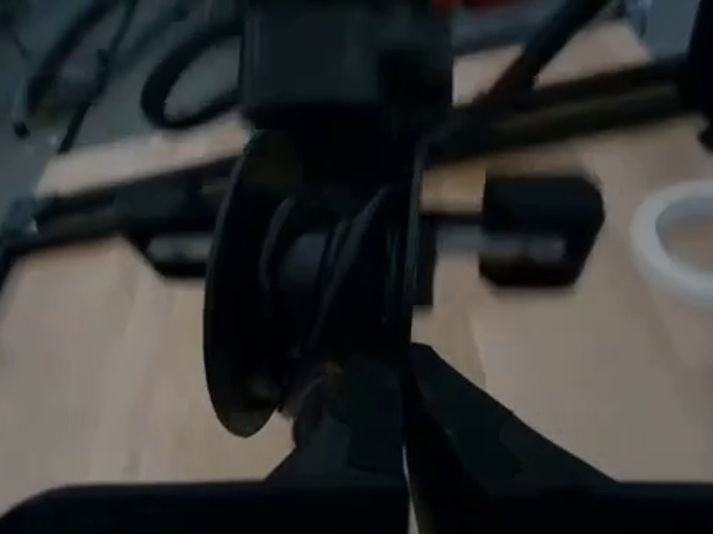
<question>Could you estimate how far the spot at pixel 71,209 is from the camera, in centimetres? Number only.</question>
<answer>62.1</answer>
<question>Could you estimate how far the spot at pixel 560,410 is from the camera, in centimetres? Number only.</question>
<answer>35.9</answer>
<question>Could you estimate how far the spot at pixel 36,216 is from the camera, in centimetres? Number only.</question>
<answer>62.0</answer>
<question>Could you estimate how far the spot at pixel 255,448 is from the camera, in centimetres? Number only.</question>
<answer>39.2</answer>
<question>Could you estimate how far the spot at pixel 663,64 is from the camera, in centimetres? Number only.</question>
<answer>53.0</answer>
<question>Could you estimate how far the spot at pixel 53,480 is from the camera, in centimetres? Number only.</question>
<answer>41.2</answer>
